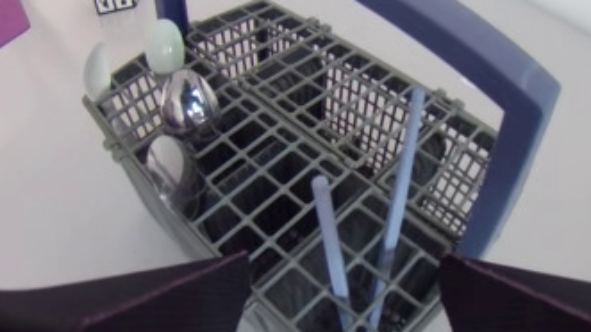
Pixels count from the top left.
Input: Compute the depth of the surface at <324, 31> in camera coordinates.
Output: The surface at <324, 31> appears at a camera distance of 0.248 meters.
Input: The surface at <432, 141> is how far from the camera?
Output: The camera sees the surface at <432, 141> at a depth of 0.199 meters.
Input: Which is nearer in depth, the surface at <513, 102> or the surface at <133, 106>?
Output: Of the surface at <513, 102> and the surface at <133, 106>, the lower depth value goes to the surface at <513, 102>.
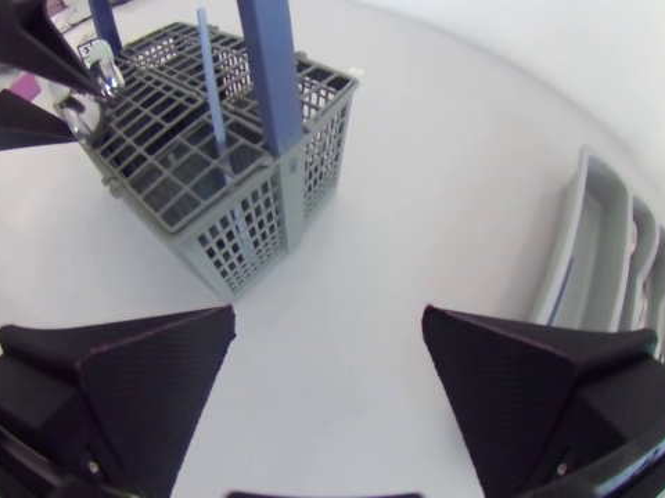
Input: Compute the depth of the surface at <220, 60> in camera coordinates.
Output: The surface at <220, 60> appears at a camera distance of 0.189 meters.
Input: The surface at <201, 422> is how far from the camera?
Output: The camera sees the surface at <201, 422> at a depth of 0.190 meters.
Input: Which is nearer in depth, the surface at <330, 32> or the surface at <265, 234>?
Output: Of the surface at <330, 32> and the surface at <265, 234>, the lower depth value goes to the surface at <265, 234>.
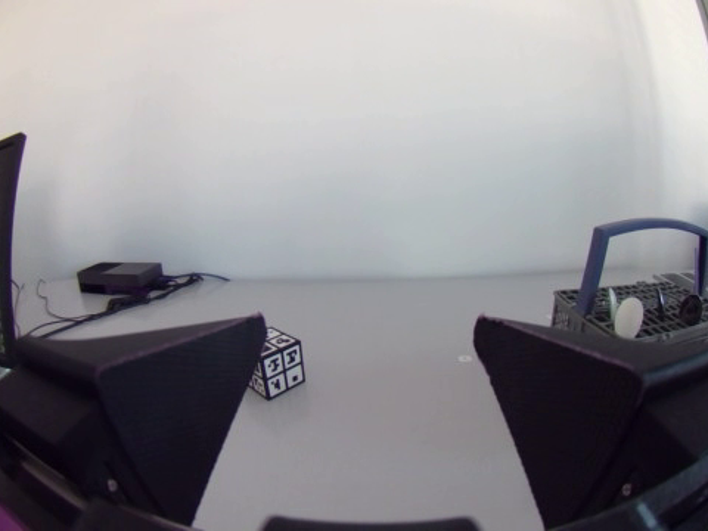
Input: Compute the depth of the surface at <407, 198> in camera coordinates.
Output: The surface at <407, 198> appears at a camera distance of 0.774 meters.
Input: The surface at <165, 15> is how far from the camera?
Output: The camera sees the surface at <165, 15> at a depth of 0.648 meters.
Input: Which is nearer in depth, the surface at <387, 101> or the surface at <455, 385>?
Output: Of the surface at <387, 101> and the surface at <455, 385>, the lower depth value goes to the surface at <455, 385>.
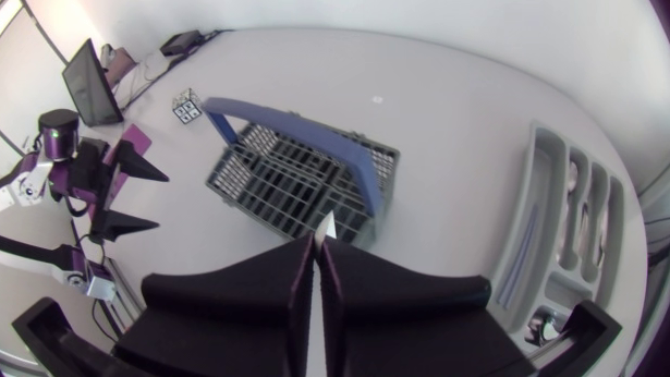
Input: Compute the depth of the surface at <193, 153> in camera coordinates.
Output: The surface at <193, 153> appears at a camera distance of 0.510 meters.
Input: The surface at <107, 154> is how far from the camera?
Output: The camera sees the surface at <107, 154> at a depth of 0.624 meters.
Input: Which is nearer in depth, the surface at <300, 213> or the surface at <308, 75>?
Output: Of the surface at <300, 213> and the surface at <308, 75>, the lower depth value goes to the surface at <300, 213>.
